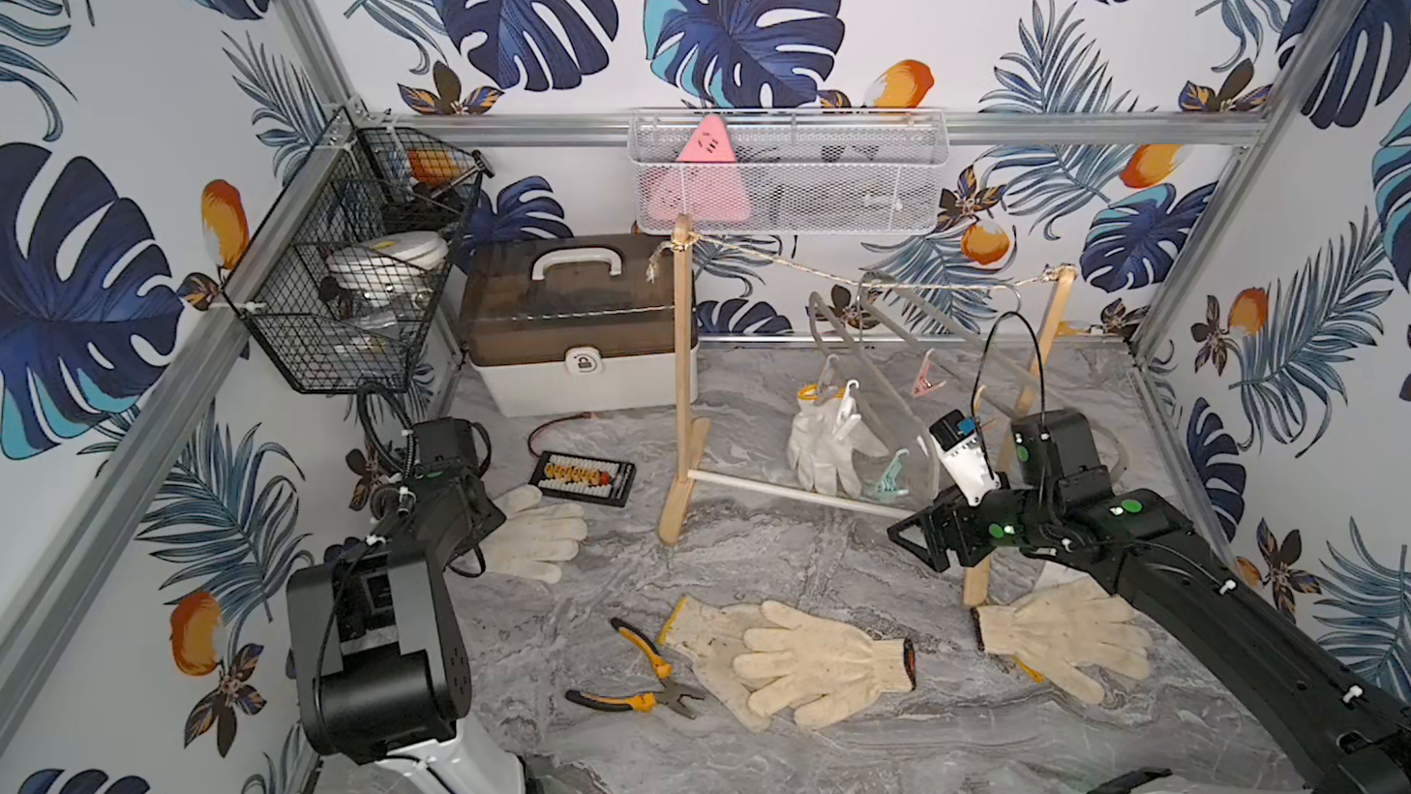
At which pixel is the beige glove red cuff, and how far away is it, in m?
(817, 671), 0.874 m
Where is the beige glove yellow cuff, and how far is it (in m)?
(714, 634), 0.906 m
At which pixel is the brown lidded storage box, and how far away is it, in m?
(559, 321), 0.973 m
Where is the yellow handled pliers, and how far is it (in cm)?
(668, 692), 85.8 cm
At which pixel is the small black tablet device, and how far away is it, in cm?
(556, 473), 104.2 cm
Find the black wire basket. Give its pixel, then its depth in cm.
(345, 287), 83.1 cm
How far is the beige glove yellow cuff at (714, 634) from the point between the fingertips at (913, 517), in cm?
29.4
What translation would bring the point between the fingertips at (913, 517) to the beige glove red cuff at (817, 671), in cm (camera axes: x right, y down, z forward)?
-10.4, 19.4, 5.9
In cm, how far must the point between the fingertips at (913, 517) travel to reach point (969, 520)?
10.6
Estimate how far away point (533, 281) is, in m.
1.021
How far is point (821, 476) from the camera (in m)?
1.003
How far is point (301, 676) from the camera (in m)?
0.468
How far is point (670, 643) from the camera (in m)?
0.900
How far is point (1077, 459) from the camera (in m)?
0.632
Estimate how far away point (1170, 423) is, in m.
1.193
